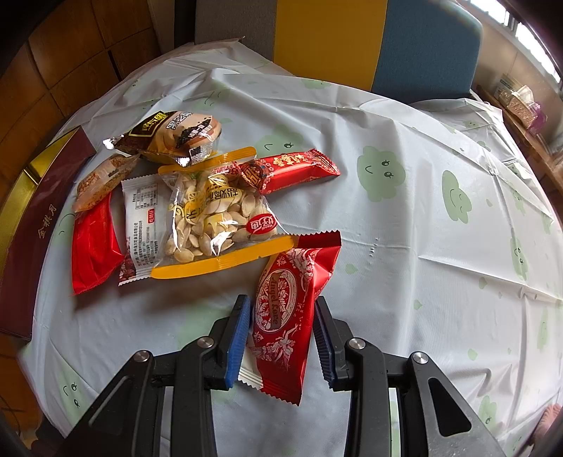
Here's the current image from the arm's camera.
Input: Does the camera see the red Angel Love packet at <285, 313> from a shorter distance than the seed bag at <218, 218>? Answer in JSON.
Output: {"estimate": true}
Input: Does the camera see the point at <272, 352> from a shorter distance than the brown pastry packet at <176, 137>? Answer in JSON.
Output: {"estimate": true}
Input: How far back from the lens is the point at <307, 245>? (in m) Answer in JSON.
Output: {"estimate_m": 0.118}
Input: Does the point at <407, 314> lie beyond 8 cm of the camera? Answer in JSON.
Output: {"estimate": true}
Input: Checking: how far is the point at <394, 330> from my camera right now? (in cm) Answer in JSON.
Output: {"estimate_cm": 11.5}
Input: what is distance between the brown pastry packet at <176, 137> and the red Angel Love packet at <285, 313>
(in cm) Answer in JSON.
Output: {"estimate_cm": 14.6}
